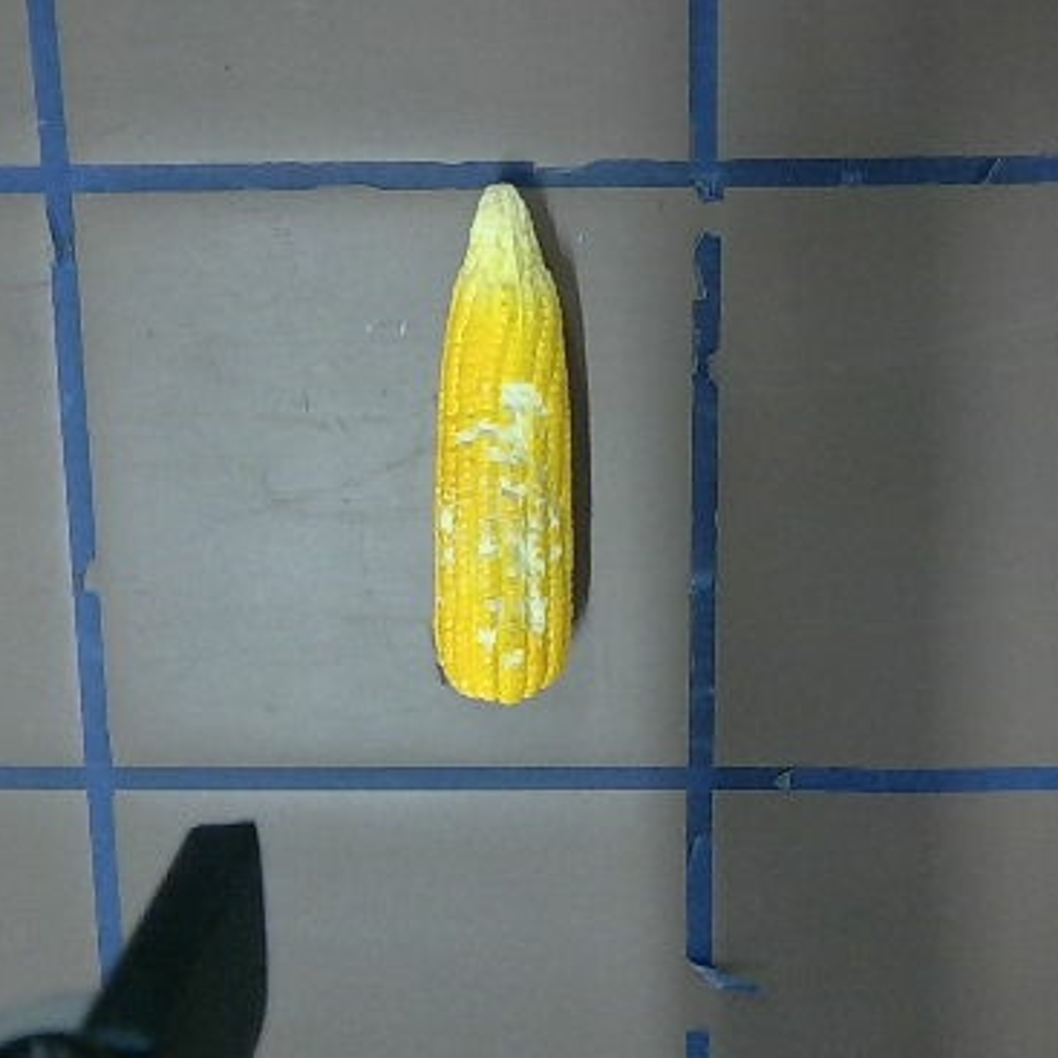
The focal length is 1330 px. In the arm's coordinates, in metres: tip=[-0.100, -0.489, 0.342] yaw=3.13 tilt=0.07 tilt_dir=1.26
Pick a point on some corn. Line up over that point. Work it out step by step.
Corn: pixel (505, 425)
Where the gripper would land: (608, 361)
Error right in the image ≈ -0.036 m
Error up in the image ≈ -0.014 m
Image right, in the arm's axes = (cos(yaw), sin(yaw)) = (cos(3.13), sin(3.13)) = (-1.000, 0.012)
Image up, in the arm's axes = (-sin(yaw), cos(yaw)) = (-0.012, -1.000)
Move = error right × image right + error up × image up = -0.036 × (-1.000, 0.012) + (-0.014) × (-0.012, -1.000) = (0.036, 0.014) m
Target = tip + move = (-0.100, -0.489) + (0.036, 0.014) = (-0.064, -0.475) m
Length of the move = √(0.036² + 0.014²) = 0.039 m
Lined up already (within 0.02 m)? 0.039 ≥ 0.02, so no
